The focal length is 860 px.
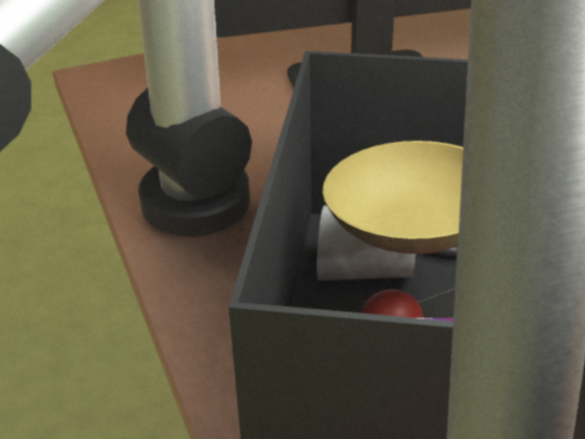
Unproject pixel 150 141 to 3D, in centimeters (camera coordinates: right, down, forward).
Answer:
(-16.3, -8.9, 99.0)

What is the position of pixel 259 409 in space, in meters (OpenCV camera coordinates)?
(-0.026, 0.151, 0.681)

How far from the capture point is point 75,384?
1.945 meters

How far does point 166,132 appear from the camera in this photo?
96.9cm

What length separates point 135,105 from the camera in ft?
3.318

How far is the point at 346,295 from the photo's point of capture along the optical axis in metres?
0.939

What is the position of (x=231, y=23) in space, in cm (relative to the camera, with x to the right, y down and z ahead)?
(-8.4, -27.1, 119.3)

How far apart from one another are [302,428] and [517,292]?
1.309 ft

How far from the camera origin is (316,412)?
0.673 metres

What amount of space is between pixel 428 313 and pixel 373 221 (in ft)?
0.458

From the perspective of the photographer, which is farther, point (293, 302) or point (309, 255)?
point (309, 255)

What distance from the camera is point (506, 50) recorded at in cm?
28.4

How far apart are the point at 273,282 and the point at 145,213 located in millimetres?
308

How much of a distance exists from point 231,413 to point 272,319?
235 millimetres

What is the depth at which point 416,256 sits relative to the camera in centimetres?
98.8

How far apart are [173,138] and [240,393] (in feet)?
1.235

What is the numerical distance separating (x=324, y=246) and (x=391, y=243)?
0.175m

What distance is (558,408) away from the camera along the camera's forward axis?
0.352 meters

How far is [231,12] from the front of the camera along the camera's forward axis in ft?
3.881
